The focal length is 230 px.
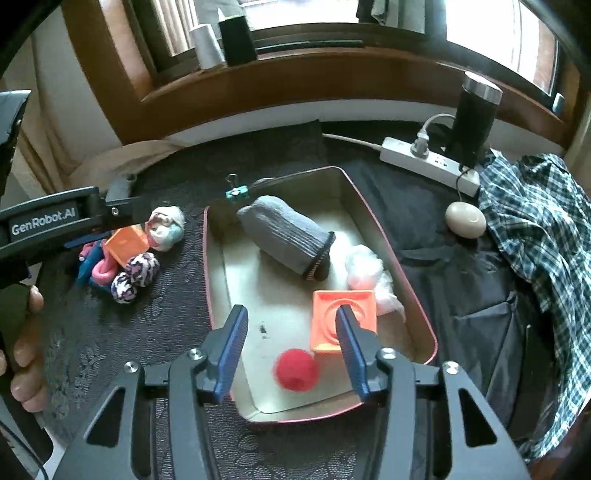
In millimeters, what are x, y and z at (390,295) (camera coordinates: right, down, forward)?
(89, 38, 187)

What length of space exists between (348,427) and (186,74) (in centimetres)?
67.2

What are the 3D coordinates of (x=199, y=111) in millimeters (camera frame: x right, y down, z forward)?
(-195, -301, 388)

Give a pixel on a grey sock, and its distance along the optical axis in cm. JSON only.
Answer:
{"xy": [284, 236], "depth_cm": 22.9}

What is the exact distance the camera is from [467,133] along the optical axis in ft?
0.82

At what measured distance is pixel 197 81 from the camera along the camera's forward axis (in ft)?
1.07

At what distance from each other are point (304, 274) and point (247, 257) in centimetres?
8.6

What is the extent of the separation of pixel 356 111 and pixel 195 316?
0.49 metres

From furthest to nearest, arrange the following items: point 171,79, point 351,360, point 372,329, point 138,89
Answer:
point 171,79 → point 138,89 → point 372,329 → point 351,360

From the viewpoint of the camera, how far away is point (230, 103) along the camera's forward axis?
384 mm

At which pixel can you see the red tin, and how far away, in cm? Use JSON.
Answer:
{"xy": [420, 314], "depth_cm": 16.4}

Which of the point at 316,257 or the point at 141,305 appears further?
the point at 141,305

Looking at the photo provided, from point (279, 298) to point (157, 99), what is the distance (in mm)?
470

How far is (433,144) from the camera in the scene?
14.25 inches

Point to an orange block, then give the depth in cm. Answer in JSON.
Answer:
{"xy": [326, 320], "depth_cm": 17.8}

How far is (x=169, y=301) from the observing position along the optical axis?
0.27 m

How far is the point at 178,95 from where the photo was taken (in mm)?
344

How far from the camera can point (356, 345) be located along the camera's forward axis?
0.09 metres

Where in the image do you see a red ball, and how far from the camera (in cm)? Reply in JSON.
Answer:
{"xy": [296, 370], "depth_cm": 17.3}

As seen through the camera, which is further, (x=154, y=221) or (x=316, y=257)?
(x=154, y=221)

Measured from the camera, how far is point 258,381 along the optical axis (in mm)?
203
